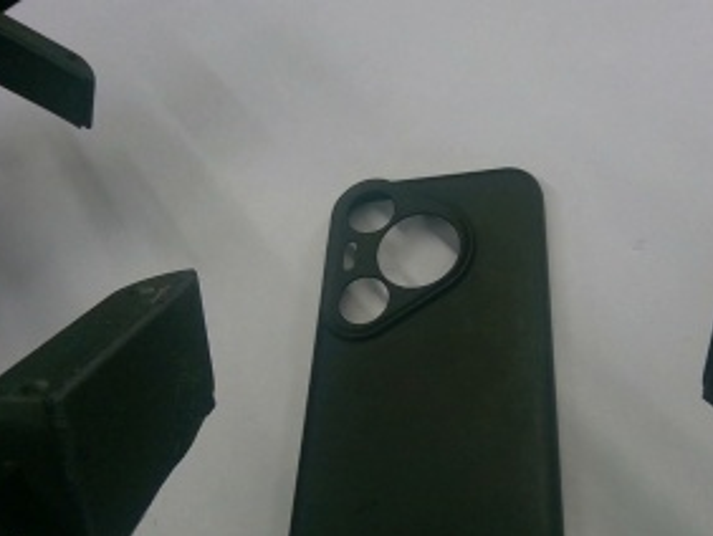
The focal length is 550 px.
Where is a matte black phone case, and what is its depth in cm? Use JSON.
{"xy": [426, 529], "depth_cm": 14.7}
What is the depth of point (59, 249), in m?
0.249
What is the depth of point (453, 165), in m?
0.214
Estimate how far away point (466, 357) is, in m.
0.166
